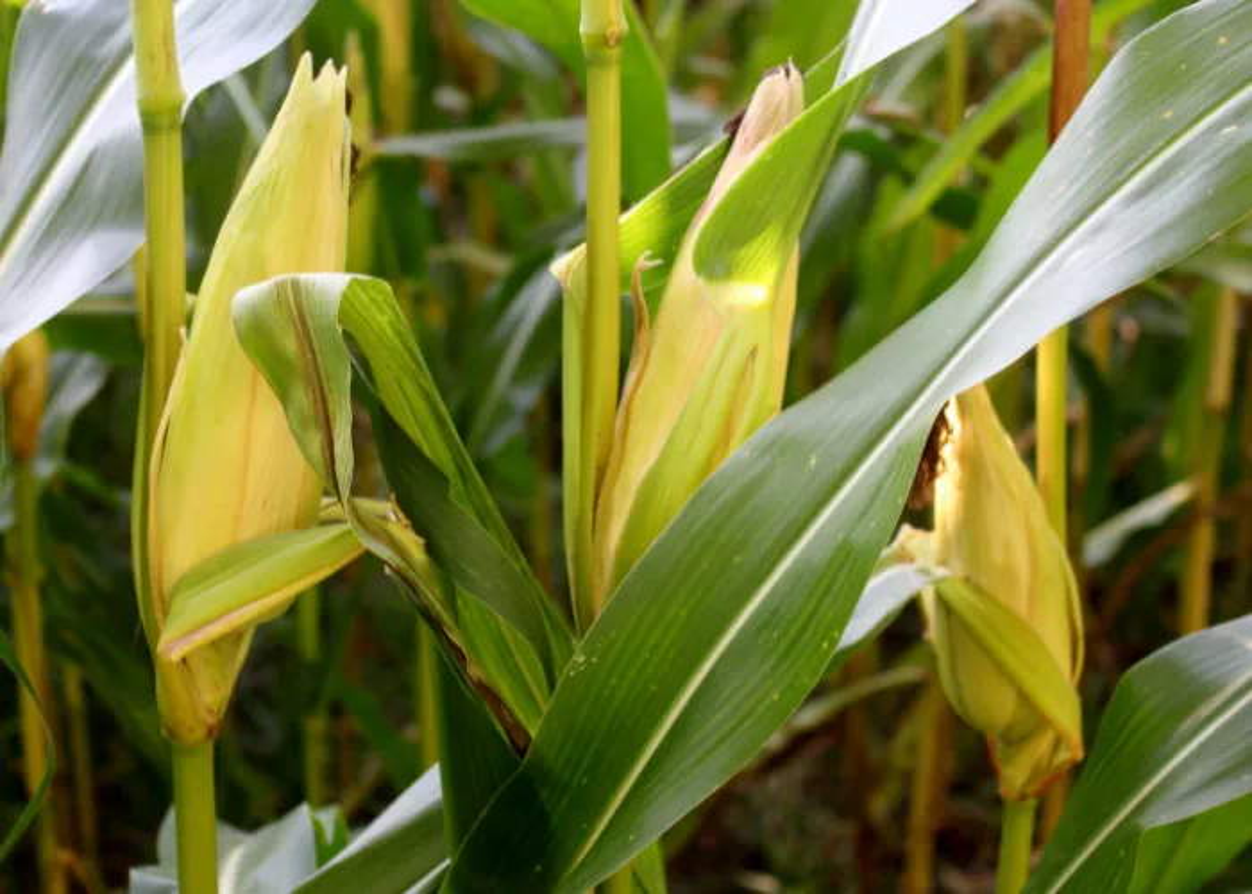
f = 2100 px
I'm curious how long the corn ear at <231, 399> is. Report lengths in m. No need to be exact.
0.25 m
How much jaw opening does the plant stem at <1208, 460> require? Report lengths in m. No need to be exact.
0.02 m
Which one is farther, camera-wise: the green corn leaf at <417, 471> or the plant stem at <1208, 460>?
The plant stem
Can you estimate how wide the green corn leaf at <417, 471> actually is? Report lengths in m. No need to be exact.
0.05 m
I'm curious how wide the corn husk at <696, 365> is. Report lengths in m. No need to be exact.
0.05 m
